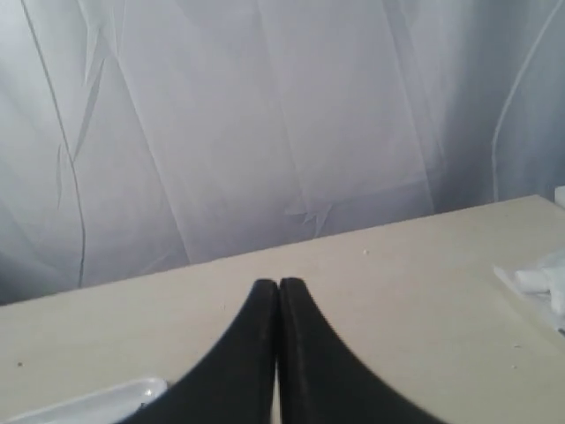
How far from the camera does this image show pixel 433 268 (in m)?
0.550

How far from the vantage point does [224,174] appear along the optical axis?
775 millimetres

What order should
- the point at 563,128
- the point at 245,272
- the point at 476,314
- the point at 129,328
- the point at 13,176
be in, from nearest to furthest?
the point at 476,314 → the point at 129,328 → the point at 245,272 → the point at 563,128 → the point at 13,176

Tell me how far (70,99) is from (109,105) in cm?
6.9

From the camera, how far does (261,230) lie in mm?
807

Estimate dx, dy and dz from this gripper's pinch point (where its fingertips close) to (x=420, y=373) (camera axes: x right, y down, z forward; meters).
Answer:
(0.127, 0.130, 0.276)

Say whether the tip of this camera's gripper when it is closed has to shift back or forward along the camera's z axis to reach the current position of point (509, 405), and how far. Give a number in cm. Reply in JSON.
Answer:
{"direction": "forward", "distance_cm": 22.5}

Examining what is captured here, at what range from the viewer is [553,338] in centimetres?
39.9

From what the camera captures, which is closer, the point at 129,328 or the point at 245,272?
the point at 129,328

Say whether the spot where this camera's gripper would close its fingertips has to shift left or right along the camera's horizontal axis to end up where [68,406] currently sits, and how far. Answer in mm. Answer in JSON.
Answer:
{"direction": "left", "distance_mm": 217}

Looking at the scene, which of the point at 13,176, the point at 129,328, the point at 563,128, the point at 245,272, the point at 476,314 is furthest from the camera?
the point at 13,176

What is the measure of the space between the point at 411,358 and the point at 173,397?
39.9 centimetres

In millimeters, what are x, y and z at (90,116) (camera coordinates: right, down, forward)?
(-330, -134, 759)

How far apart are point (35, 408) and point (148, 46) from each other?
529mm

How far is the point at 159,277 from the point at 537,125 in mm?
656

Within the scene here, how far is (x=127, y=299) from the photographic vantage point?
2.183ft

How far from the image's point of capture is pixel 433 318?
18.20 inches

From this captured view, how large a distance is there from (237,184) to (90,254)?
33.7cm

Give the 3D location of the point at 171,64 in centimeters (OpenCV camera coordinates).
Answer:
(-17.9, -21.2, 71.6)

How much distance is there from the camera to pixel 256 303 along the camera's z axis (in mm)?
99

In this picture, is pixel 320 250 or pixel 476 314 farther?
pixel 320 250

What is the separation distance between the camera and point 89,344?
1.869 ft

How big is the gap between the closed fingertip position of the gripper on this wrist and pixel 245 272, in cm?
54.6

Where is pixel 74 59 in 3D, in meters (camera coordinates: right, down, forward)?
(-0.341, -0.222, 0.726)

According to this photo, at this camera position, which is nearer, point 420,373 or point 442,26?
point 420,373

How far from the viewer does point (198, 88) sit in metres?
0.726

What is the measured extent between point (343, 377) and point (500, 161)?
0.751 m
